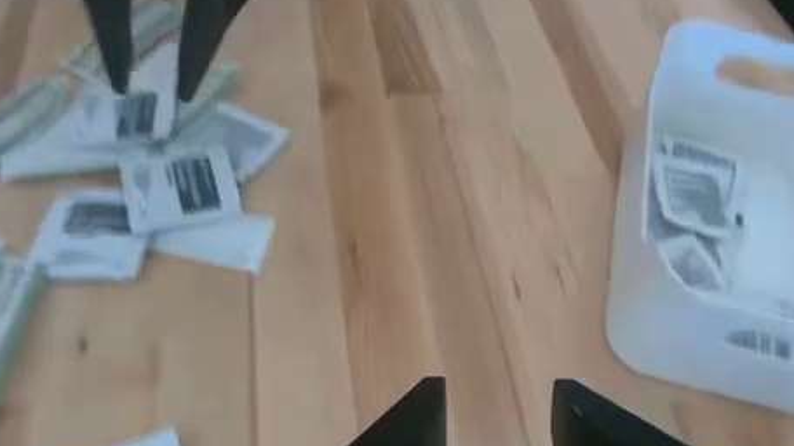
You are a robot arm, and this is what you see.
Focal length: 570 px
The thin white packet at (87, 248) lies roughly 26 cm from the fingertips.
